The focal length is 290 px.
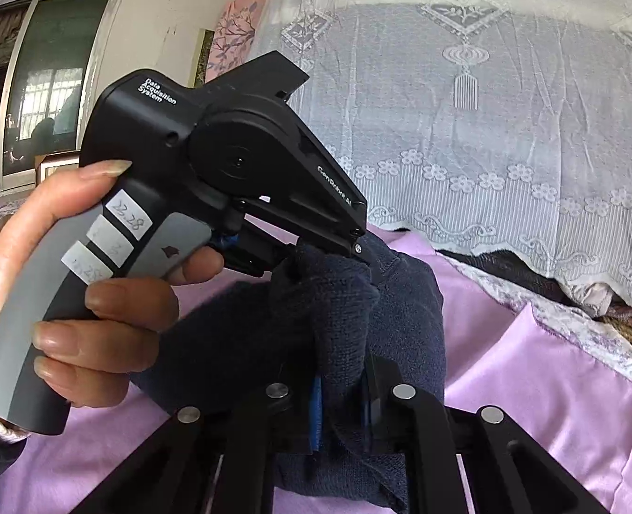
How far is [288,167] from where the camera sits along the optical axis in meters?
0.10

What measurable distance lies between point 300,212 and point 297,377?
0.07 meters

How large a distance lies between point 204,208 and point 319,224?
51mm

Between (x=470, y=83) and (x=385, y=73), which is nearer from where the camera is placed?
(x=470, y=83)

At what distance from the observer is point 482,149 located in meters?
0.46

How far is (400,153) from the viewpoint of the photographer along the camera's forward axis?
0.57 m

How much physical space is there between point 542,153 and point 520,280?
256 mm

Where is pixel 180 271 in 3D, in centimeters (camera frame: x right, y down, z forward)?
(-5.6, 0.6, 10.9)

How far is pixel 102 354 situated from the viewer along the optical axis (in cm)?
7.1

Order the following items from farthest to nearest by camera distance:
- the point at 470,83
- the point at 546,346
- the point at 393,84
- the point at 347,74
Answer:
the point at 347,74
the point at 393,84
the point at 470,83
the point at 546,346

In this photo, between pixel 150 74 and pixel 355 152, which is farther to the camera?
pixel 355 152

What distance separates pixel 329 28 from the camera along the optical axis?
23.31 inches

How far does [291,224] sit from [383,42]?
0.65 m

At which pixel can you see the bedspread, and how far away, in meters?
(548, 388), 0.214 meters

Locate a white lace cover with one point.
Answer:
(525,131)

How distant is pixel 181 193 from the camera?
0.10 metres

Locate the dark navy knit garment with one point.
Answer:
(338,318)

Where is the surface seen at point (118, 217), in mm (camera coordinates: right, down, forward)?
(-71, -14, 85)

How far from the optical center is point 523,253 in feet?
1.48

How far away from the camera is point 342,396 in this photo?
84mm
